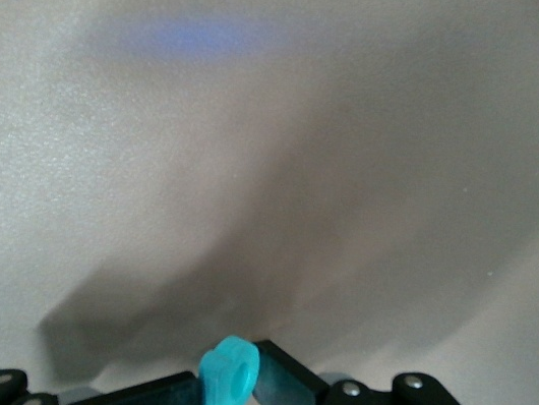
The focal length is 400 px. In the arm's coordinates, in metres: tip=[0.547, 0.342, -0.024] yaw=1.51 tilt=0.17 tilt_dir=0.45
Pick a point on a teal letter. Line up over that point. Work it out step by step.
Teal letter: pixel (227, 383)
Going straight down, the gripper lands at: (237, 350)
Error right in the image ≈ -0.004 m
Error up in the image ≈ 0.015 m (measured parallel to the ground, though from here the point appears below the landing spot)
Image right, in the arm's axes = (cos(yaw), sin(yaw)) = (cos(1.51), sin(1.51)) = (0.061, 0.998)
Image up, in the arm's axes = (-sin(yaw), cos(yaw)) = (-0.998, 0.061)
Move = error right · image right + error up · image up = -0.004 · (0.061, 0.998) + 0.015 · (-0.998, 0.061) = (-0.015, -0.003) m
Target = tip + move = (0.547, 0.342) + (-0.015, -0.003) = (0.532, 0.339) m
Distance to move = √((-0.015)² + (-0.003)²) = 0.015 m
Already lined up (within 0.02 m)? 0.015 < 0.02, so yes
